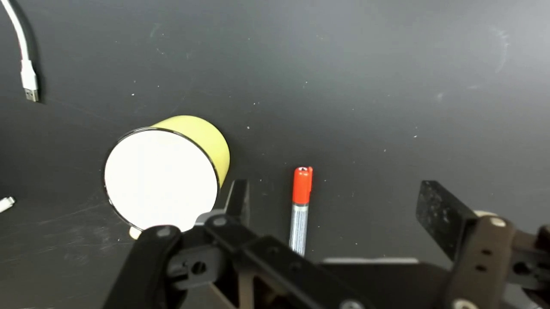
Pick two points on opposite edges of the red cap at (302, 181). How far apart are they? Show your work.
True size: about 3.9 cm
Edges: (301, 203), (303, 167)
Apparent size = sqrt((303 - 301)^2 + (203 - 167)^2) = 36 px
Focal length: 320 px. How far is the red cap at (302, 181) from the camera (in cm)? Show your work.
Depth = focal length * true size / apparent size = 320 * 3.9 / 36 = 34.7 cm
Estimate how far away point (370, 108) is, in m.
0.320
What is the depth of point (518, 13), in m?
0.291
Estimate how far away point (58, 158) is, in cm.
34.7
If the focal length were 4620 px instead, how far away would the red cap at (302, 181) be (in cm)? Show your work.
Depth = focal length * true size / apparent size = 4620 * 3.9 / 36 = 500.5 cm
